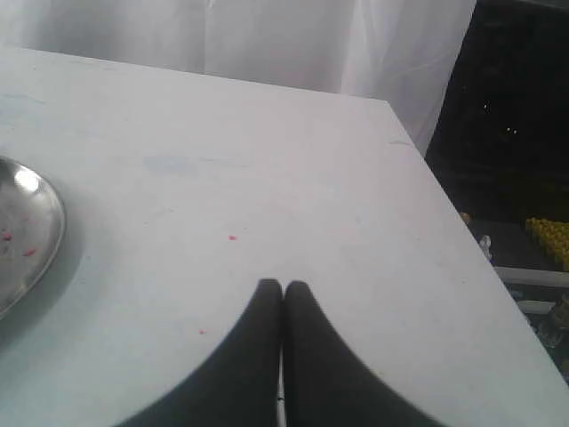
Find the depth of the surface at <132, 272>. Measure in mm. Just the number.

336

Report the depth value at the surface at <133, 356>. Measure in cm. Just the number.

27.9

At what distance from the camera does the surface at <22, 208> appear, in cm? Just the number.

37.0

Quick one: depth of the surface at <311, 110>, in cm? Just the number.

62.8

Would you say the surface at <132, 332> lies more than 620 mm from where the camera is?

No.

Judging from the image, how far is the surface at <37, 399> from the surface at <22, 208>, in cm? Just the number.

17.7

